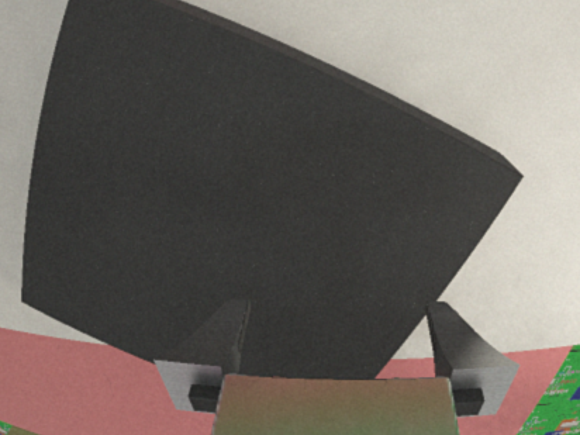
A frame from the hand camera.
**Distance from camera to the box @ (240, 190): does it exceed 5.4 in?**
yes

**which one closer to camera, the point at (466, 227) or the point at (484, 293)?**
The point at (466, 227) is closer.

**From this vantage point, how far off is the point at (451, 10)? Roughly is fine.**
The camera is 7 in from the point at (451, 10).

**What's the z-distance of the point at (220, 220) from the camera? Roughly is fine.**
The depth is 8 in.

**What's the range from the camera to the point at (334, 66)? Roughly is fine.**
I'd say 7 in.

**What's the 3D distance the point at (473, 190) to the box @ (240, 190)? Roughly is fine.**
The distance is about 4 in.

